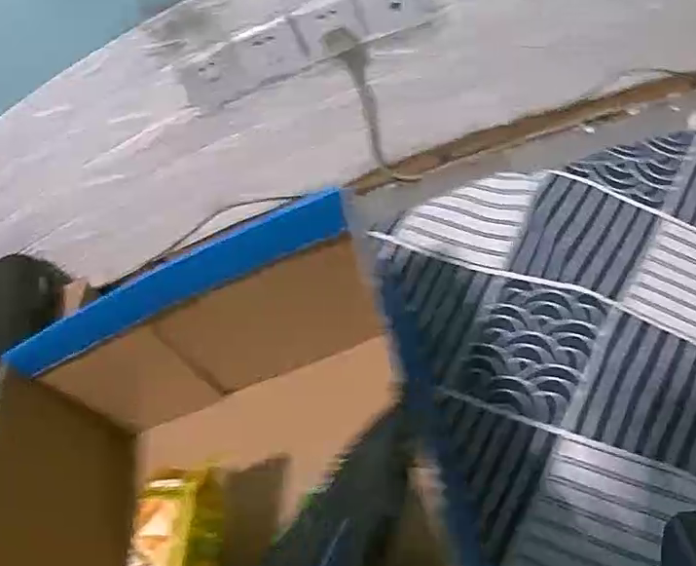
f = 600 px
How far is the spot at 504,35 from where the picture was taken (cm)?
about 78.5cm
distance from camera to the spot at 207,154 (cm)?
about 88.3cm
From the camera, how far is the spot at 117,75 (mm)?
about 758mm
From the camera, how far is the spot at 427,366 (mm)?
about 323mm
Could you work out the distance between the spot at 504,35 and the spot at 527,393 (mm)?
about 660mm
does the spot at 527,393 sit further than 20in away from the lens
no
